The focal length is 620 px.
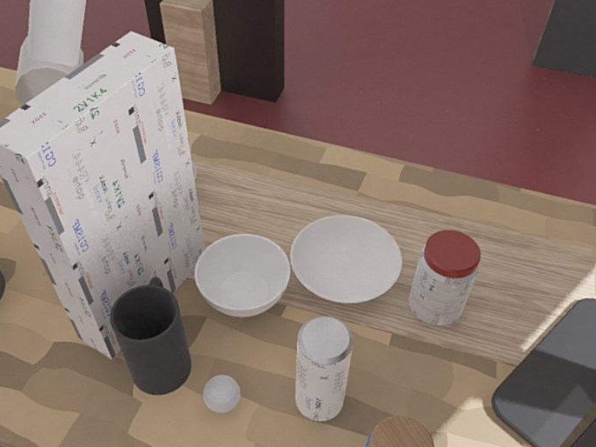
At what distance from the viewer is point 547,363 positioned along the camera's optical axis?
0.705 meters

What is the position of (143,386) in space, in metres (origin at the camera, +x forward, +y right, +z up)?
(0.673, -0.170, -0.179)

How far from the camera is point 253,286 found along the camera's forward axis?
776 mm

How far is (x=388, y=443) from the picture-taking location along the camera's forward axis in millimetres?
530

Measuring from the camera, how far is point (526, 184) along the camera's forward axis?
80.52 inches

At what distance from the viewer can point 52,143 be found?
0.491 m

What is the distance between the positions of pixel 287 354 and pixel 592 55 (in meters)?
2.165

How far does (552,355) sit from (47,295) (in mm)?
615

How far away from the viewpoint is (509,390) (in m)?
0.683

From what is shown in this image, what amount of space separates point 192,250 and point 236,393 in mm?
199

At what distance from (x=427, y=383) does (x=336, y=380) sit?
0.500 feet

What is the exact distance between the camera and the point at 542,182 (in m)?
2.055

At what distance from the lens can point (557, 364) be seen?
0.705 m

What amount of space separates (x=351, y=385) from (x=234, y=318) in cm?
16.4

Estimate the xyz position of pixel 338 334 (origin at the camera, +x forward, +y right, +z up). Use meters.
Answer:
(0.585, 0.038, -0.105)

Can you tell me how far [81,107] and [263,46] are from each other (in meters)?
1.706

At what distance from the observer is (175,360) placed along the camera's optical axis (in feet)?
2.132

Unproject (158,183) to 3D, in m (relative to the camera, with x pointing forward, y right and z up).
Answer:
(0.644, -0.146, 0.042)
